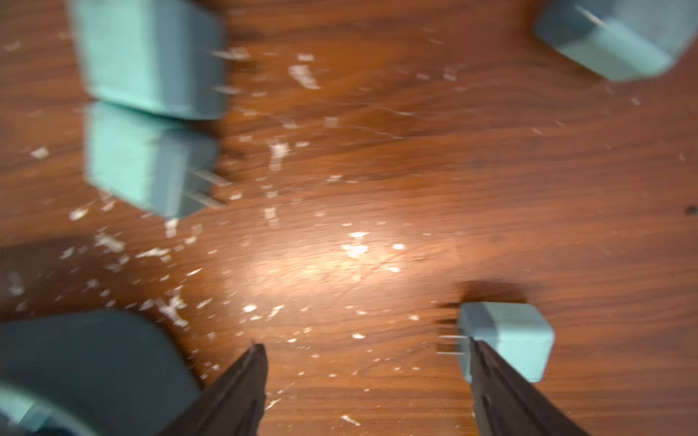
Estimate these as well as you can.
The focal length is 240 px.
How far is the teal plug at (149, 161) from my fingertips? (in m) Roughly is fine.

0.13

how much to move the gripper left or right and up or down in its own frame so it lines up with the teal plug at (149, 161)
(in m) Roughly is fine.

left: 0.10, up: 0.06

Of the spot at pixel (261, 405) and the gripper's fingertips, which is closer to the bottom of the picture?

the spot at pixel (261, 405)

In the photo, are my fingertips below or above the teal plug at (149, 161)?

below

